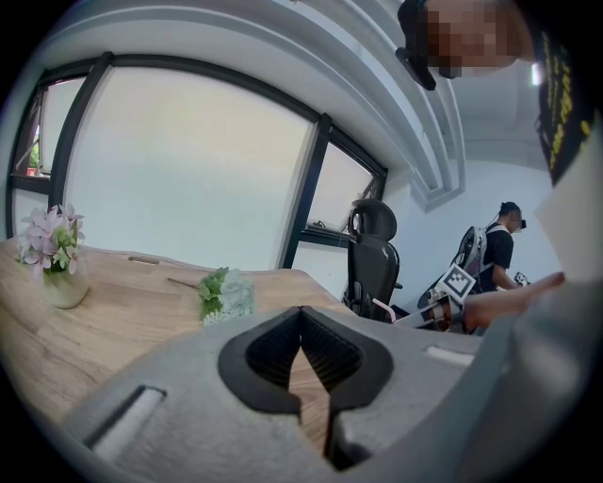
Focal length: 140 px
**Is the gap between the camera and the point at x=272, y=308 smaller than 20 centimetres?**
nope

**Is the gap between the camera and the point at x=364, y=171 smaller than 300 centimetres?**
yep

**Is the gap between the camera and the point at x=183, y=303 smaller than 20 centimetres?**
nope

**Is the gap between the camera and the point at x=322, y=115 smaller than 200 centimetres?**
yep

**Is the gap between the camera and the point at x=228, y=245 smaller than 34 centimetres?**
nope

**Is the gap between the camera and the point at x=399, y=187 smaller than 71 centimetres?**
nope

